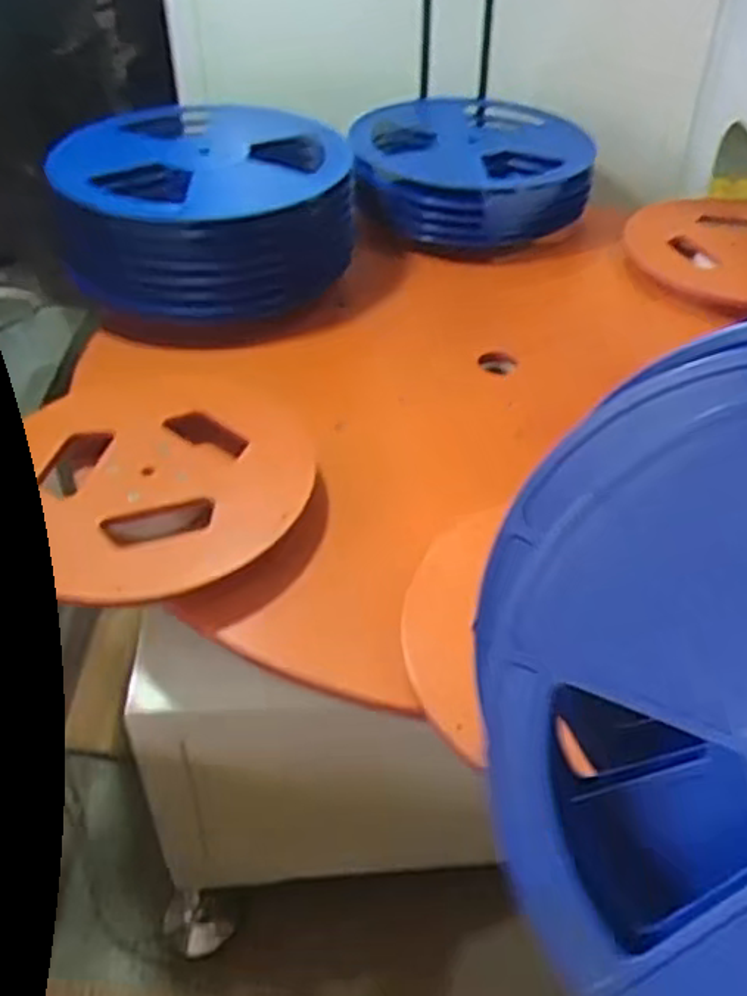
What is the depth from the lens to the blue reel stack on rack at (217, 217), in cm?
94.8
